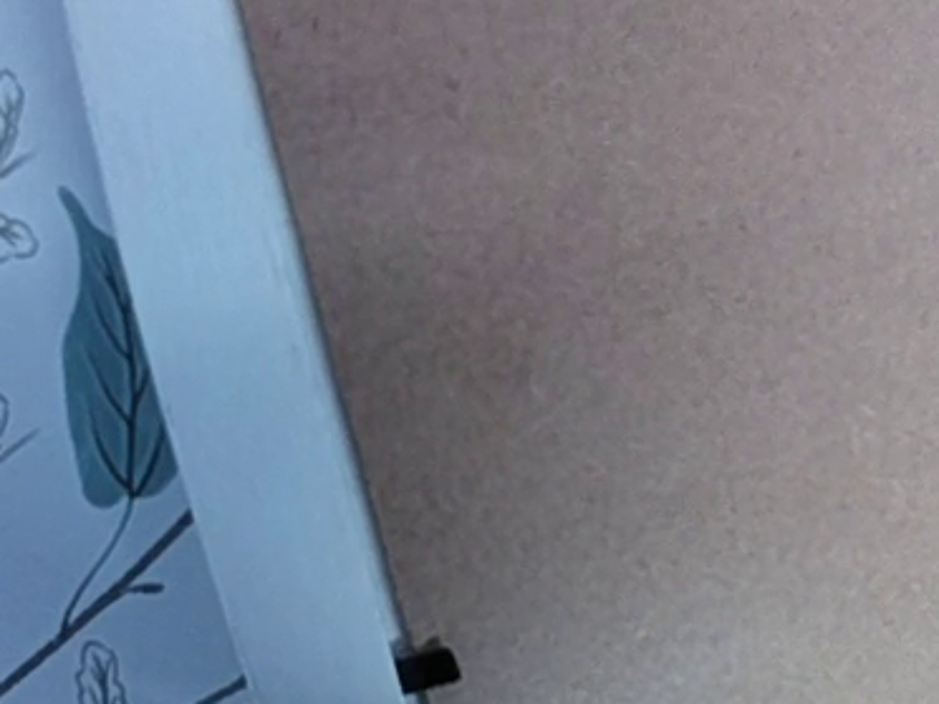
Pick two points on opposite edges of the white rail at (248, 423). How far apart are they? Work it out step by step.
Real size ≈ 1.6 cm
Edges: (175, 443), (336, 401)
Size in pixels = sqrt((336 - 175)^2 + (443 - 401)^2) = 166 px
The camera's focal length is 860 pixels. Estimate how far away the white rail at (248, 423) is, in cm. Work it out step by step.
Distance from the camera = focal length * real size / size in pixels = 860 * 1.6 / 166 = 8.3 cm
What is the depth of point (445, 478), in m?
0.092
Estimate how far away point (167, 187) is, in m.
0.079
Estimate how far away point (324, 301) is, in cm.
8.9
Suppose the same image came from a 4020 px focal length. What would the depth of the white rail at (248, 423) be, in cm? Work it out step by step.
Distance from the camera = focal length * real size / size in pixels = 4020 * 1.6 / 166 = 38.7 cm
